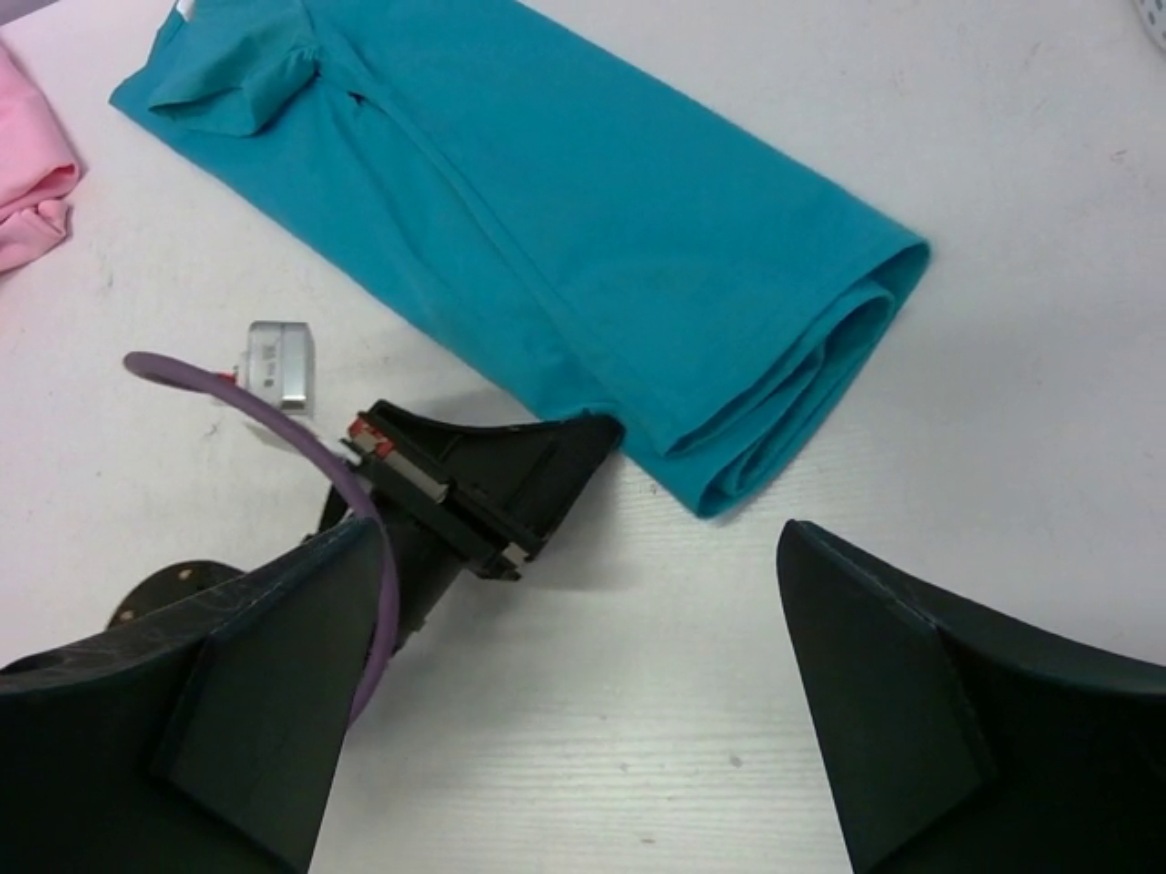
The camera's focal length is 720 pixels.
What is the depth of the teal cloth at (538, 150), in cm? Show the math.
Physical span ≈ 19.2 cm
Opposite edges: (426, 332), (600, 50)
Span in the image = √((600 − 426)² + (332 − 50)²) = 331 px
Distance = focal length × physical span / span in the image = 720 × 19.2 / 331 = 41.8 cm
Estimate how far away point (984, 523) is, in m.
0.306
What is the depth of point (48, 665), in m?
0.074
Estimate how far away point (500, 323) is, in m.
0.406
